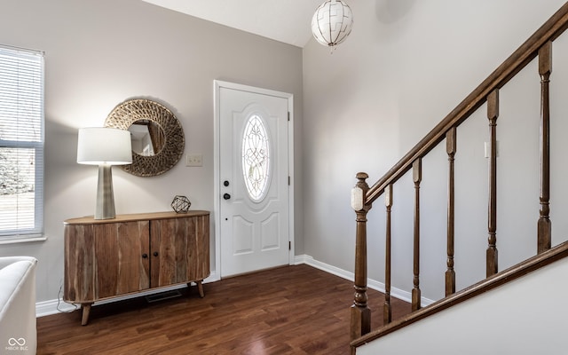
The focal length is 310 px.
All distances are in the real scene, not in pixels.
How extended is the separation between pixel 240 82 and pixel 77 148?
5.70 feet

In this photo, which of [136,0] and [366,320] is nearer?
[366,320]

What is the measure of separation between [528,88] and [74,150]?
3454 mm

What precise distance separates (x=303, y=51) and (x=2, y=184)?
11.0 feet

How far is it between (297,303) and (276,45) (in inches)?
115

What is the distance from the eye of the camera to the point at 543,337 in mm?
972

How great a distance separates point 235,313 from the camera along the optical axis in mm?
2529

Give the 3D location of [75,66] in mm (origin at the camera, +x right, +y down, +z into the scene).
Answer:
(-1773, -949, 2664)

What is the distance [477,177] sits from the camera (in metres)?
2.31

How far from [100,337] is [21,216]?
118cm

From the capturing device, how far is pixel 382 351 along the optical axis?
5.02 ft

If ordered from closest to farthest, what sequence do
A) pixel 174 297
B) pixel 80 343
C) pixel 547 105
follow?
1. pixel 547 105
2. pixel 80 343
3. pixel 174 297

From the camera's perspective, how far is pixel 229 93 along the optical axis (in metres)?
3.44

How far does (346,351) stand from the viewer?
1.97 metres

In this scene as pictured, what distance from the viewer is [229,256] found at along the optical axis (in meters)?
3.43

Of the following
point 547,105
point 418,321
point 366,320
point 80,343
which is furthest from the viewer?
point 80,343

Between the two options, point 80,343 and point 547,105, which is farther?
point 80,343

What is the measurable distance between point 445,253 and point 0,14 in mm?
3919

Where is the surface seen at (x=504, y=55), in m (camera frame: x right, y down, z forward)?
(1.53, -0.85, 2.17)

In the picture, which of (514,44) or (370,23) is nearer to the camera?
(514,44)

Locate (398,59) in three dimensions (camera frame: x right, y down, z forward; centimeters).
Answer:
(104, -107, 284)

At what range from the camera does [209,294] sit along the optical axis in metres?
2.96

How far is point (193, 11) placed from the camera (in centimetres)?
319
